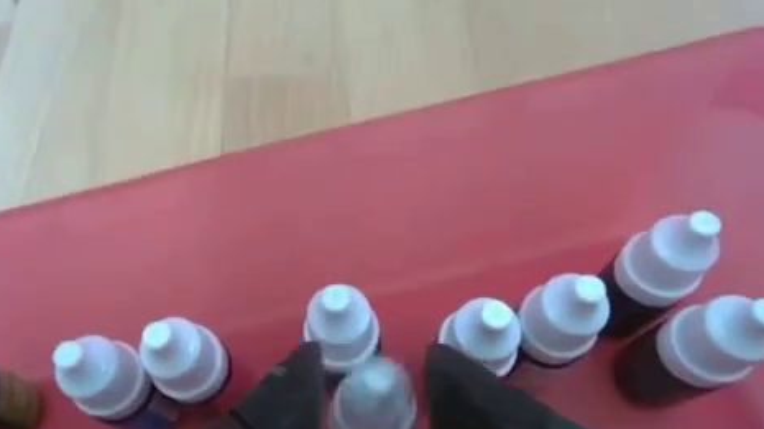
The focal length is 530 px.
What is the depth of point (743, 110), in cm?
11.8
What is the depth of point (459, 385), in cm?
8.4
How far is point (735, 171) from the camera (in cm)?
13.1
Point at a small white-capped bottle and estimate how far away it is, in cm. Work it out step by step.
Position in the image: (662, 263)
Edge pixels: (634, 237), (678, 301)
Apparent span = √((678 − 634)² + (301 − 237)²) = 78 px
Real span ≈ 1.7 cm
Distance = focal length × real span ÷ apparent span = 530 × 1.7 ÷ 78 = 11.6 cm
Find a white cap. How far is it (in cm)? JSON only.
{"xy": [564, 313], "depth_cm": 11.2}
